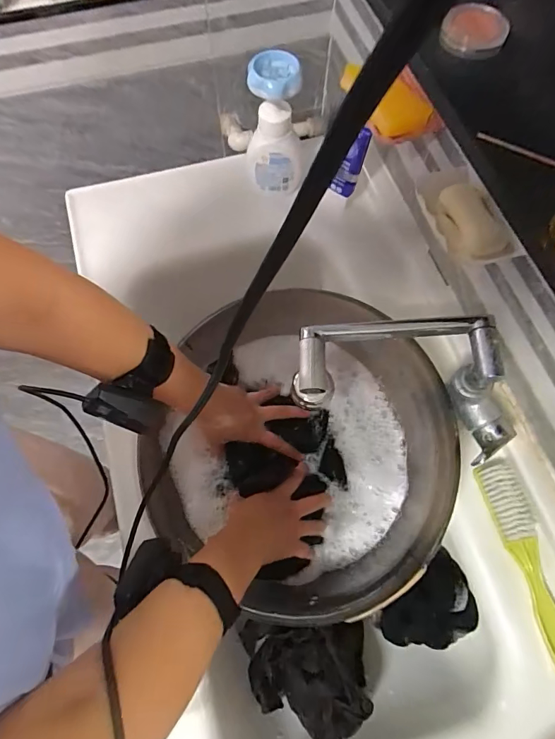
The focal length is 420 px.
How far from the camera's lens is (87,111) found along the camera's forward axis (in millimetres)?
737

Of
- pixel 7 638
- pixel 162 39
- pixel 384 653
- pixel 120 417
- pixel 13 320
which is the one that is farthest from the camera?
pixel 162 39

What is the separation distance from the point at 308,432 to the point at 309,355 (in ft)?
0.55

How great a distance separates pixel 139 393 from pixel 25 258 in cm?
15.0

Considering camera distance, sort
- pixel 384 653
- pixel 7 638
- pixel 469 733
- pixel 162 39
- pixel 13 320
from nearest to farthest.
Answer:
pixel 7 638, pixel 13 320, pixel 469 733, pixel 384 653, pixel 162 39

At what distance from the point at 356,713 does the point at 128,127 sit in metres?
0.98

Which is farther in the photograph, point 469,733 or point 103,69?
point 103,69

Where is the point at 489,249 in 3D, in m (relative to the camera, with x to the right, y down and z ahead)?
(0.225, -0.128, 0.443)

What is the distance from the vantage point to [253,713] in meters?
0.50

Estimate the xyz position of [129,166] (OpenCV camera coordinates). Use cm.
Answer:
(-30.3, -41.7, 85.5)

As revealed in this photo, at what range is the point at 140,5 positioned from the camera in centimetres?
61.3

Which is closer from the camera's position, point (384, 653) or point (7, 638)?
point (7, 638)

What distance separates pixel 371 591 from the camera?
0.42 m

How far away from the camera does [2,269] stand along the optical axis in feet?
0.97

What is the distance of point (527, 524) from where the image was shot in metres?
0.48

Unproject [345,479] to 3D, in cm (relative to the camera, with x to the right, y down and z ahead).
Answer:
(9.0, 14.6, 55.0)

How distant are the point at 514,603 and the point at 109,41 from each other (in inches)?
37.75

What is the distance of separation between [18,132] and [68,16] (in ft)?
0.70

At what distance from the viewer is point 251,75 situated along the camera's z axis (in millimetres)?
517

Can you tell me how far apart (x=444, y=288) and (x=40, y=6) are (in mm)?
704

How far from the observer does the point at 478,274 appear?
514 mm

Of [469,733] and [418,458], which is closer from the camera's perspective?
[469,733]

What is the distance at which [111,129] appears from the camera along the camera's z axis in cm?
78.9
